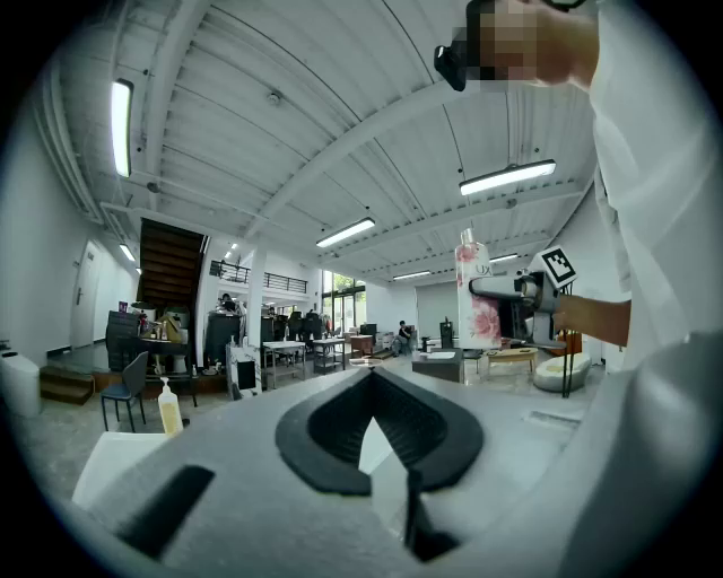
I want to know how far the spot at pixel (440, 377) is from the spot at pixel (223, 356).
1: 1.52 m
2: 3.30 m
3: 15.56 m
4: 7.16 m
2: 3.30 m
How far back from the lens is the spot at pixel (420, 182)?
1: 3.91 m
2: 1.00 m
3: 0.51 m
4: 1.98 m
4: 1.98 m
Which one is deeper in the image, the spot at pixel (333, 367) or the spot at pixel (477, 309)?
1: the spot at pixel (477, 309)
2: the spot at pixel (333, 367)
2: the spot at pixel (333, 367)
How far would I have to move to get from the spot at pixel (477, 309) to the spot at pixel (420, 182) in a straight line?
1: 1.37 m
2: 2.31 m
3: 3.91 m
2: 2.31 m
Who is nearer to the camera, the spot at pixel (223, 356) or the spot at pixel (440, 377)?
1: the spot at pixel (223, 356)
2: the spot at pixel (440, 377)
2: the spot at pixel (440, 377)
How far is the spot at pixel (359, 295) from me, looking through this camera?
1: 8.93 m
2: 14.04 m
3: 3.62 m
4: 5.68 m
4: 5.68 m
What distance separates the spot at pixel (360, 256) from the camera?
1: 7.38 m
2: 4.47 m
2: 4.47 m
